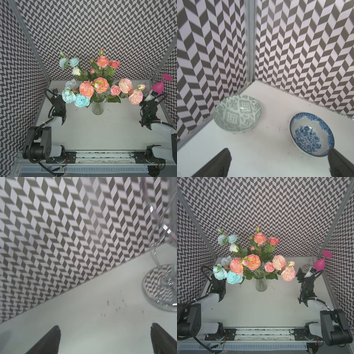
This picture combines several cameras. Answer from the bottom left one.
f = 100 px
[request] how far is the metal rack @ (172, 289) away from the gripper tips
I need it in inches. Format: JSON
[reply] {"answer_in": 10.8}
